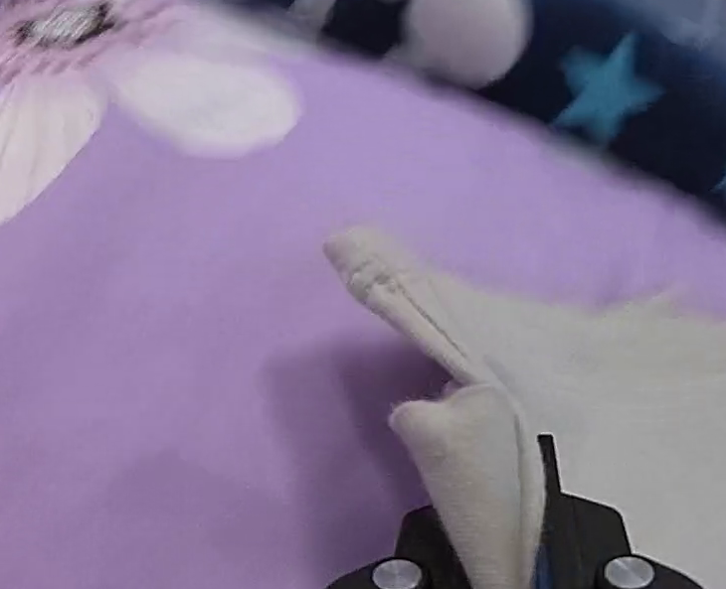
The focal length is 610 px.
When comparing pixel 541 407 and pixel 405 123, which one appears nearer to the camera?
pixel 541 407

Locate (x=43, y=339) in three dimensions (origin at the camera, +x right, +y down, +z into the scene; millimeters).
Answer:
(-80, 10, 137)

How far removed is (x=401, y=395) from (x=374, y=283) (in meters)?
0.030

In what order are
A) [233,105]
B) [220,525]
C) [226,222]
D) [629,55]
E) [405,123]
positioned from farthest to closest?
[629,55]
[405,123]
[233,105]
[226,222]
[220,525]

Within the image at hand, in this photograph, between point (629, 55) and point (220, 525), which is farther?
point (629, 55)

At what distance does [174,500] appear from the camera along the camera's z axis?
0.124 m

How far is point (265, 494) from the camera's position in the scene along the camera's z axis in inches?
5.15

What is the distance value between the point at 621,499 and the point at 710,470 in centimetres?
5.3

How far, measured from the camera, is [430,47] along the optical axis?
11.36 inches

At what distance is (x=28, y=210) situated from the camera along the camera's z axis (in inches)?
6.28

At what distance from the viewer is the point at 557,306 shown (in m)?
0.205

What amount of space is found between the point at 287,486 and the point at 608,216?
0.647 ft

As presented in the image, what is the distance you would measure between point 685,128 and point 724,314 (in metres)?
0.108

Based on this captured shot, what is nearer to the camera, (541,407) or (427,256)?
(541,407)

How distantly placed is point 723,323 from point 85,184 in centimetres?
26.1

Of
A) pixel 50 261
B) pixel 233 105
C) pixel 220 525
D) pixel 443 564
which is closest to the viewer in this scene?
pixel 443 564

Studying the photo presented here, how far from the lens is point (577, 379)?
183mm

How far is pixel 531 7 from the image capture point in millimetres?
272

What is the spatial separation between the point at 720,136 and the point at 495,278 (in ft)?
0.615

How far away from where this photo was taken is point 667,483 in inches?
6.84

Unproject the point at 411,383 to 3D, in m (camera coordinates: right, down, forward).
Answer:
(0.013, 0.024, 0.163)

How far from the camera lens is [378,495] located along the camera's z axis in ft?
0.456

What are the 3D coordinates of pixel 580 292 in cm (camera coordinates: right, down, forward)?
(8.0, -0.1, 21.6)
